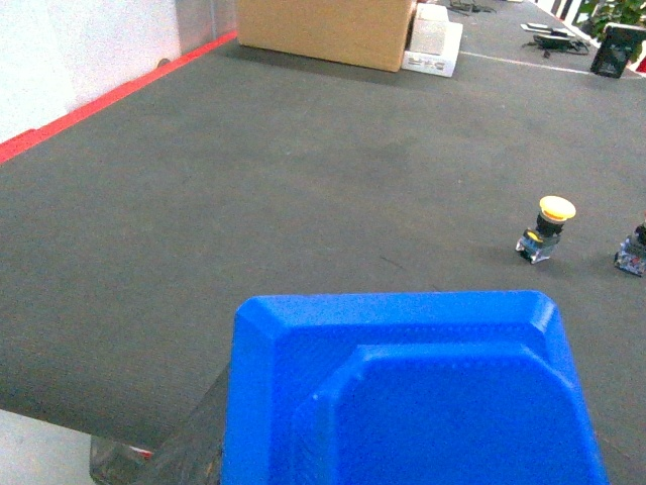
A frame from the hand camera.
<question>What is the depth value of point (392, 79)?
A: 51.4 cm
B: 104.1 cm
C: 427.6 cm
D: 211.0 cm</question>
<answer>B: 104.1 cm</answer>
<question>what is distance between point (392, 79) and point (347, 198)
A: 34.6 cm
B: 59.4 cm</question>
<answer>B: 59.4 cm</answer>
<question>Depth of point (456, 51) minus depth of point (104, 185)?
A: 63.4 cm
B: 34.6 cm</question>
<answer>A: 63.4 cm</answer>
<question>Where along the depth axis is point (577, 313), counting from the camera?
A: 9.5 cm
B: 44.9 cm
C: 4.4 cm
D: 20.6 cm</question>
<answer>B: 44.9 cm</answer>
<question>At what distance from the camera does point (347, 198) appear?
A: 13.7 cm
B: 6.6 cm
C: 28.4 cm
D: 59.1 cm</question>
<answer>D: 59.1 cm</answer>
